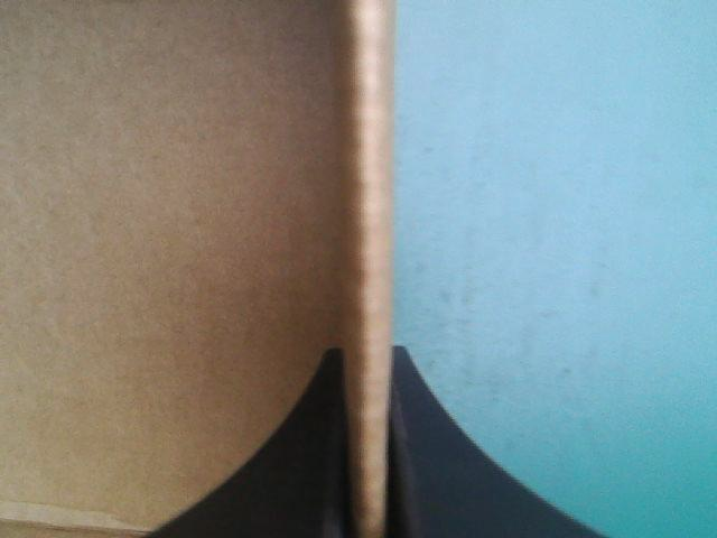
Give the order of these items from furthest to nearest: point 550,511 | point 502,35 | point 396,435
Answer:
1. point 502,35
2. point 396,435
3. point 550,511

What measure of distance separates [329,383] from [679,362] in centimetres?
22.2

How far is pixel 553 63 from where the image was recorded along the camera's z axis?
0.800 feet

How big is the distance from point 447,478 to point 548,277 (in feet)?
0.66

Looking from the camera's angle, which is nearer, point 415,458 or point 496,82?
point 415,458

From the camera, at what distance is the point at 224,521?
0.06m

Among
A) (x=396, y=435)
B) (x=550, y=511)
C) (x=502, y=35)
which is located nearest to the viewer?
(x=550, y=511)

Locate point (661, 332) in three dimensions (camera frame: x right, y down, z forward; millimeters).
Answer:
(140, 41, 257)

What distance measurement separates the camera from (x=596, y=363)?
0.26m

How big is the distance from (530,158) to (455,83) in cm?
4.7

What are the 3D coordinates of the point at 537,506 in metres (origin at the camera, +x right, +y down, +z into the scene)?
(0.021, 0.031, 0.065)

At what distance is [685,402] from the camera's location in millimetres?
260

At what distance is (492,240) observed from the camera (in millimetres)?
248

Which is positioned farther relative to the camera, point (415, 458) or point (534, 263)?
point (534, 263)

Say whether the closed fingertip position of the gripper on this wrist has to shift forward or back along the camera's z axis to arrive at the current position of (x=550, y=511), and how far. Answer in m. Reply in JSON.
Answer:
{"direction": "back", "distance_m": 0.058}

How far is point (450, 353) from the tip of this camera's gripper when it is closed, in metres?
0.14

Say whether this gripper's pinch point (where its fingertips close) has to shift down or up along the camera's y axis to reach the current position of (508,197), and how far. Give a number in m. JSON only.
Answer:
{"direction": "up", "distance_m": 0.052}

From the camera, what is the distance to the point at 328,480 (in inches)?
2.83

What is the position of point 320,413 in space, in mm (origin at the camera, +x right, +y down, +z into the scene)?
(-6, 28, 91)

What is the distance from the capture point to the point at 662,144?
250mm

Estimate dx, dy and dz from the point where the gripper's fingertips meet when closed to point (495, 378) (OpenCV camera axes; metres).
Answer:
(0.063, 0.031, 0.135)

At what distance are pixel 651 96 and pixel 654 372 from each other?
12.5 cm

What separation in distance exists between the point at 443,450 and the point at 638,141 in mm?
216

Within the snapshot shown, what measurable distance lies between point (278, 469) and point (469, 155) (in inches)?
7.71

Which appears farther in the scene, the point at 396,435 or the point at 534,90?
the point at 534,90

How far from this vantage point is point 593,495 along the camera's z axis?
0.847 ft

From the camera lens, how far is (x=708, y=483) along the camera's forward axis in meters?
0.26
